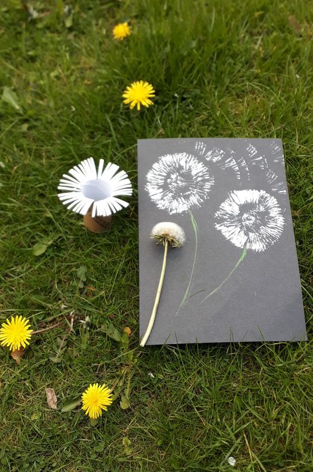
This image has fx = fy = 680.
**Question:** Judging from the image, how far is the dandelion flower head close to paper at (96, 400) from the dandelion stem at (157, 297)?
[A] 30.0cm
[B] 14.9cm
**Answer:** [B]

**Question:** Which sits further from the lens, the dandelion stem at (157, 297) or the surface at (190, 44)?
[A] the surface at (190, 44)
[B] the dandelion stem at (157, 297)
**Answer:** [A]

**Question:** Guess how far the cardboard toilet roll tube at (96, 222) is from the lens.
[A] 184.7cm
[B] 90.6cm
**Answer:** [B]

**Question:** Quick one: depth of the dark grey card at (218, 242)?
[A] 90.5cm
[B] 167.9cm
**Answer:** [A]

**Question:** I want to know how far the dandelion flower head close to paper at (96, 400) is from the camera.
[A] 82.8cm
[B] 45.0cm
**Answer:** [A]

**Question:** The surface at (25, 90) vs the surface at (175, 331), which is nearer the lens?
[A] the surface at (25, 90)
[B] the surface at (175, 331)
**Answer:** [B]

